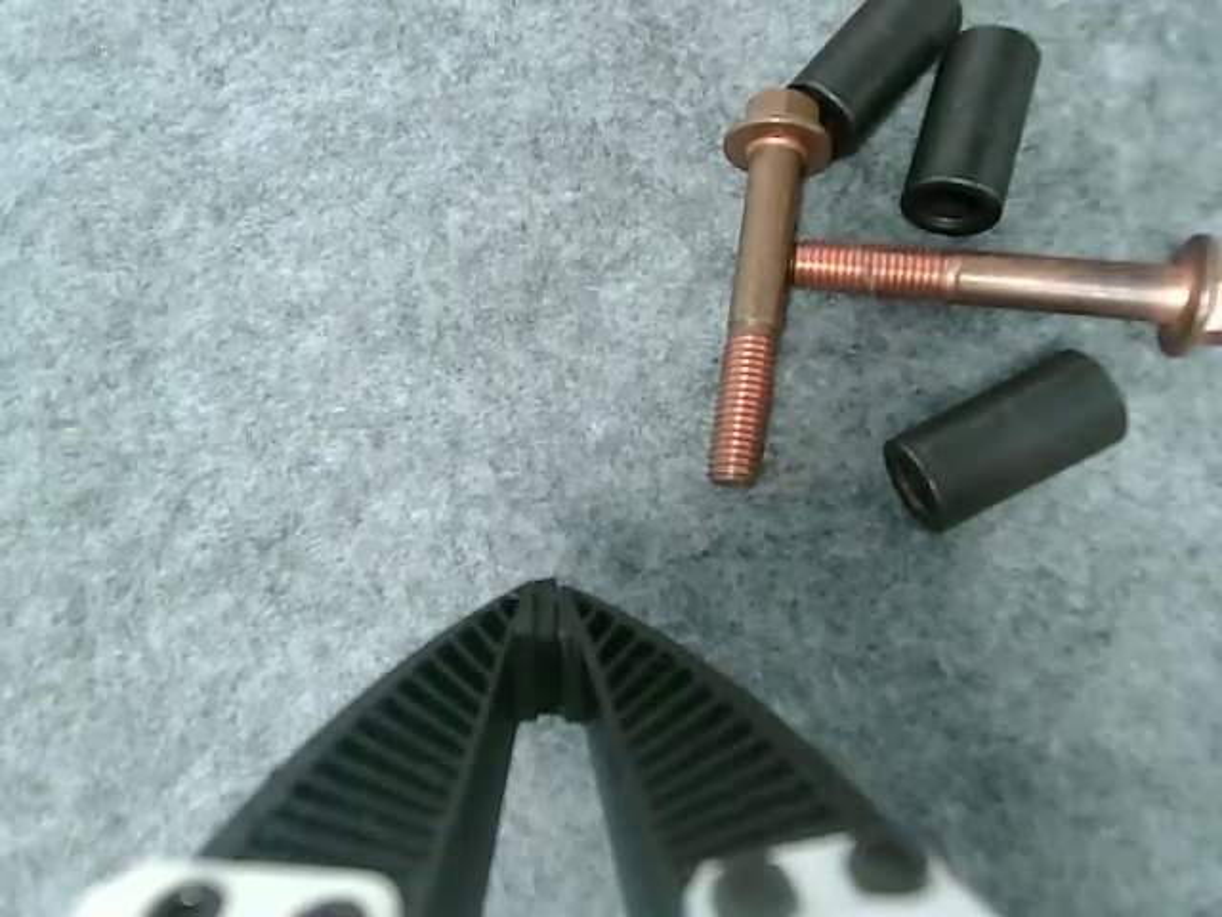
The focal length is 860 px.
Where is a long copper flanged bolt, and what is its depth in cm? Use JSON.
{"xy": [783, 142], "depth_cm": 16.2}
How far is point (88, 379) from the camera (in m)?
0.189
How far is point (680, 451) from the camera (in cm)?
16.4
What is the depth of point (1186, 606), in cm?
14.3
